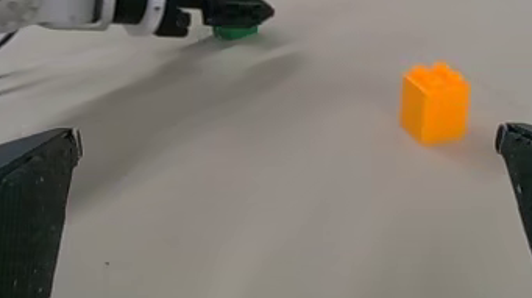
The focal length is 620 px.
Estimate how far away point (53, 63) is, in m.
0.545
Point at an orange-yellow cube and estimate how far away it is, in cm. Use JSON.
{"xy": [436, 92], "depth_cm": 36.8}
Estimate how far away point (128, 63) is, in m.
0.544
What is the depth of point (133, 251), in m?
0.306
